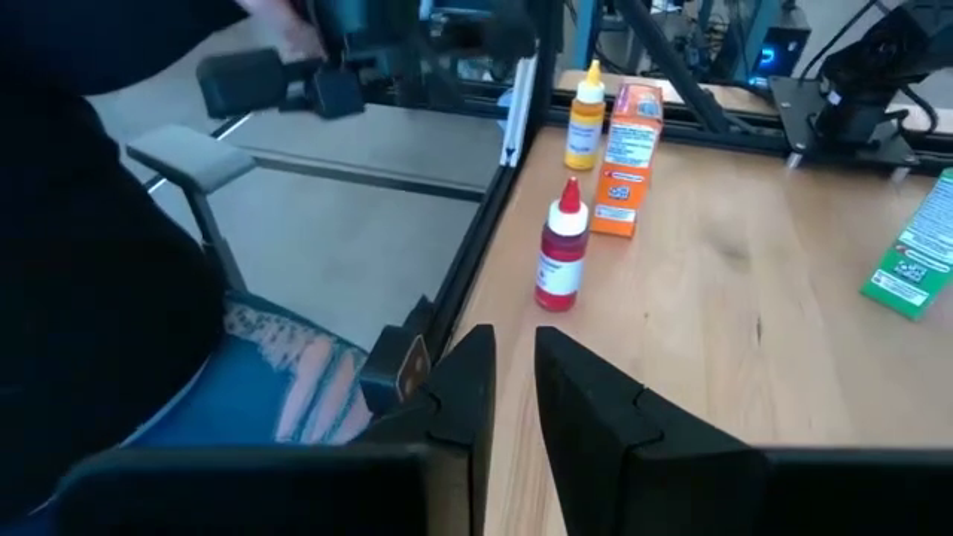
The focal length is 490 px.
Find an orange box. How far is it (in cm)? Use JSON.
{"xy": [633, 137], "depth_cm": 39.6}
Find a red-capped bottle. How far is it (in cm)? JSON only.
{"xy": [560, 255], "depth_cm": 36.1}
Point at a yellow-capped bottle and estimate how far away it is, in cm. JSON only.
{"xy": [585, 115], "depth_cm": 51.5}
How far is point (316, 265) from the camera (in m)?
1.661
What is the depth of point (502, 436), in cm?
32.6
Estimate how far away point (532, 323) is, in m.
0.397
